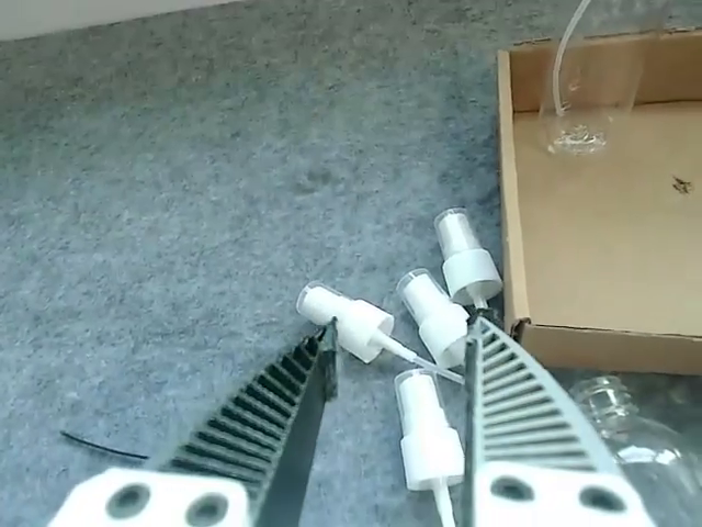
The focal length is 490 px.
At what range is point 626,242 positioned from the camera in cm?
22.4

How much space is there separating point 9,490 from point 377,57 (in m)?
0.31

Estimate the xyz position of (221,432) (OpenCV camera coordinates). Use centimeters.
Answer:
(-2.4, 3.2, 9.3)

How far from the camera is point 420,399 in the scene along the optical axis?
191 mm

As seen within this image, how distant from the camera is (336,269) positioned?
0.25 metres

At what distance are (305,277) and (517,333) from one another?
11.0cm

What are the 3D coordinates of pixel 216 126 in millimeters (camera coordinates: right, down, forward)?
(-87, -88, 325)

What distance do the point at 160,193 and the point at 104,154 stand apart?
0.07 m

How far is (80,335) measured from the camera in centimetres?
25.8

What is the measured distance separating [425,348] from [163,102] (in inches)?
10.16

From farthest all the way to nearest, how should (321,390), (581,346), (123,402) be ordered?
(123,402)
(581,346)
(321,390)

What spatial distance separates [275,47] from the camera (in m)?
0.36

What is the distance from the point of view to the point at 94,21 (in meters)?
0.42

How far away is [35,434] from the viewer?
0.766ft

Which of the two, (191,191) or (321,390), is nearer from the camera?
(321,390)

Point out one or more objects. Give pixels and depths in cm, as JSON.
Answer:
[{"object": "cardboard box", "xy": [510, 198], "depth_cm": 20.0}]

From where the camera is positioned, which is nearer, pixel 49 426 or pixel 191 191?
pixel 49 426

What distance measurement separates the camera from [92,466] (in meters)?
0.22
